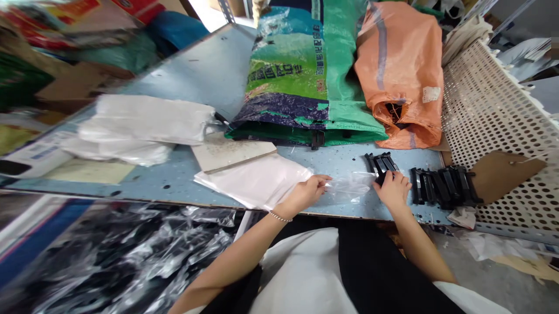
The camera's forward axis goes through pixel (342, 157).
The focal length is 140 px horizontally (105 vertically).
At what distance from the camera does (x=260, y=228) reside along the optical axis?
0.956ft

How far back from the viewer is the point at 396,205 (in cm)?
36.9

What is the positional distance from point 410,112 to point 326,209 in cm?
63.3

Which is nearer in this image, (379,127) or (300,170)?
(300,170)

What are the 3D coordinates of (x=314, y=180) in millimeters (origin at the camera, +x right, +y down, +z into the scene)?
(-61, 66, 303)

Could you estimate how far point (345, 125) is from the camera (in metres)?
0.43

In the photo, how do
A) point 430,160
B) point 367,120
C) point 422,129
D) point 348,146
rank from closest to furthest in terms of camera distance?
point 367,120
point 348,146
point 430,160
point 422,129

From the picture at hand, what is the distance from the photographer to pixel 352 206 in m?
0.43

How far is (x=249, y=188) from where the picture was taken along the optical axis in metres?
0.38

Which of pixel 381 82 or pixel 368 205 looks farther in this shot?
pixel 381 82

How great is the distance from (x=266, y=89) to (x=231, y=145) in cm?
26.1

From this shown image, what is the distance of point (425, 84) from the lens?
23.05 inches

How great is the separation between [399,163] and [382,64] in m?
0.51

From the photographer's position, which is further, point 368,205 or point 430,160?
point 430,160

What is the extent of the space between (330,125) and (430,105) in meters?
0.48

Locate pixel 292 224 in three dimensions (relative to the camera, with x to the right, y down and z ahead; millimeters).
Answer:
(-193, 352, 543)

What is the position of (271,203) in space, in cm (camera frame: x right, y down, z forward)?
(-19.1, 16.5, 37.6)

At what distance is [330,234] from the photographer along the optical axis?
415 millimetres

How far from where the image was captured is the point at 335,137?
0.55 m

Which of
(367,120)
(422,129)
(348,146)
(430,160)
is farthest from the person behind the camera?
(422,129)

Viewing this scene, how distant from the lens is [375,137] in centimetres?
56.7

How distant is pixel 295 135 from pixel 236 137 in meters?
0.17

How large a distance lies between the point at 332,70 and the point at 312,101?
0.792 feet
